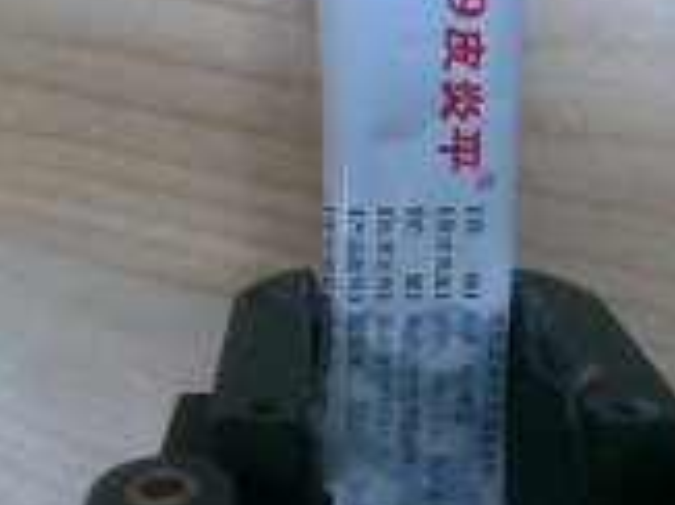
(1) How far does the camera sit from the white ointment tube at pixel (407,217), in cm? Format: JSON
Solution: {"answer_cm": 8.0}
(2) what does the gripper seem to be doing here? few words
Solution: Gripping a white ointment tube
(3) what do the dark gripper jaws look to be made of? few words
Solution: Black plastic or rubber
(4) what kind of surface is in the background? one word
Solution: Wood
